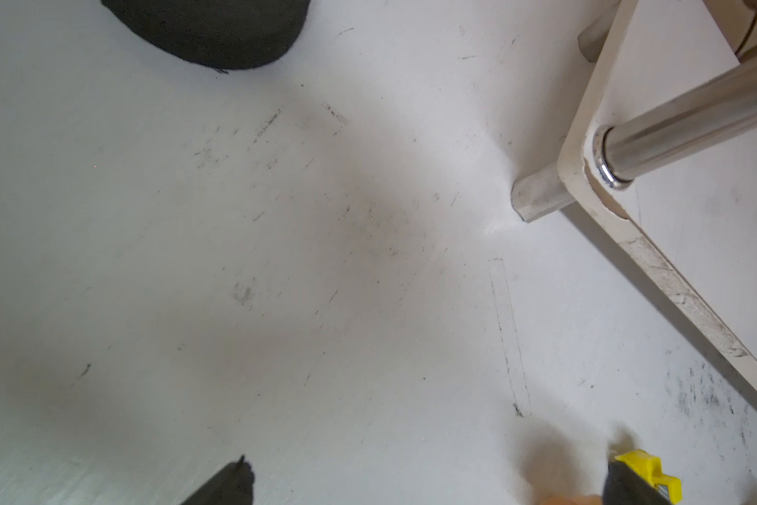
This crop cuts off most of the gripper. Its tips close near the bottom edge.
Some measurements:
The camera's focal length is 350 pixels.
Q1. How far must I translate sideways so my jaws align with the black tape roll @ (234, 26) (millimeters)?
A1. Best guess: 80 mm left.

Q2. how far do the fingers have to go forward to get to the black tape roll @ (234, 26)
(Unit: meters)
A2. That'd be 0.112 m.

